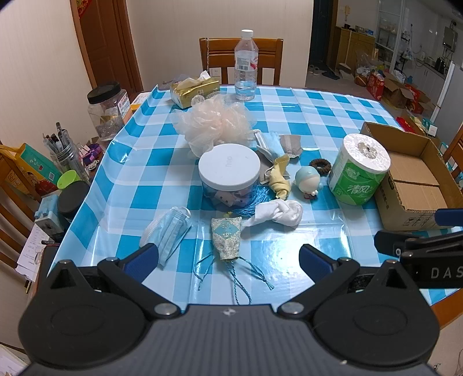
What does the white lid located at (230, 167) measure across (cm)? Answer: Roughly 9.6 centimetres.
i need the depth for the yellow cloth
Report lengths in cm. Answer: Its depth is about 36.7 centimetres.
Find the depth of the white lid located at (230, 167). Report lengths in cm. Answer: Roughly 33.3 centimetres from the viewpoint.
